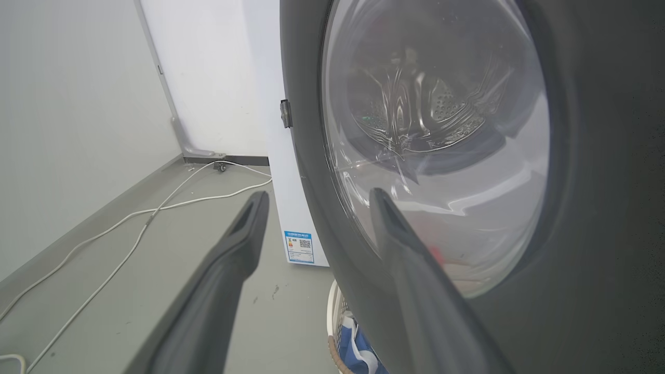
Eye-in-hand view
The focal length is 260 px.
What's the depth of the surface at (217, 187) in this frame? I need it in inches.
Approximately 43.3 in
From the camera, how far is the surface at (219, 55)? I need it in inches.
Approximately 39.1 in
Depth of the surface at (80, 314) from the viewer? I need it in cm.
Approximately 62.1 cm
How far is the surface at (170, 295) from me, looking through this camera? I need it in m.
Approximately 0.644 m
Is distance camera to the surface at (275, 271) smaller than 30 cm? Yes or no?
No
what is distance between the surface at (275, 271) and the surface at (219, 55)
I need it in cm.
Approximately 84.5 cm
